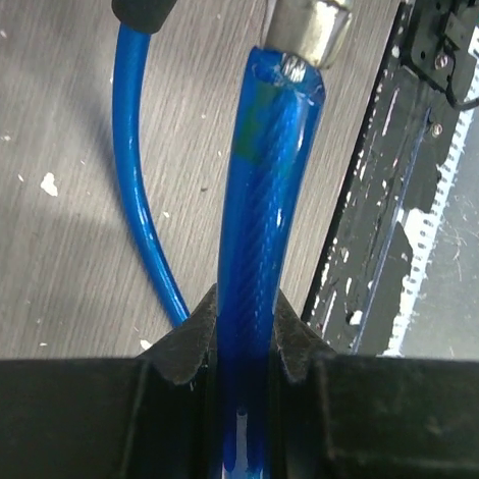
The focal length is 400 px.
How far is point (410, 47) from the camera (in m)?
0.31
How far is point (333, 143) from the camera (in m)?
0.29
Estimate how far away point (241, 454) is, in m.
0.09
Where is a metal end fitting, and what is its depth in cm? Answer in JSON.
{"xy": [307, 30], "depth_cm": 6.2}
